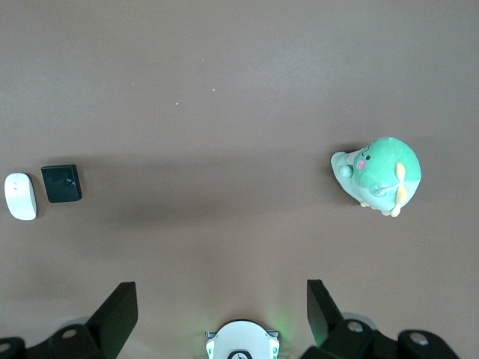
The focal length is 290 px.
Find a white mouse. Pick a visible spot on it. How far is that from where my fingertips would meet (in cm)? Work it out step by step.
Where the fingertips would meet: at (222, 286), depth ≈ 16.4 cm
White mouse: at (19, 188), depth ≈ 63.3 cm
Ahead = object depth - fingertip depth = 63.3 - 16.4 = 46.9 cm
Right of the fingertips ≈ -48.0 cm
Down from the fingertips ≈ -4.2 cm
Total distance = √(ahead² + right² + down²) = √(46.9² + (-48.0)² + (-4.2)²) = 67.2 cm
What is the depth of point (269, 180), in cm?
64.4
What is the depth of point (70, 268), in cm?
71.5
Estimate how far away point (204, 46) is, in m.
0.581
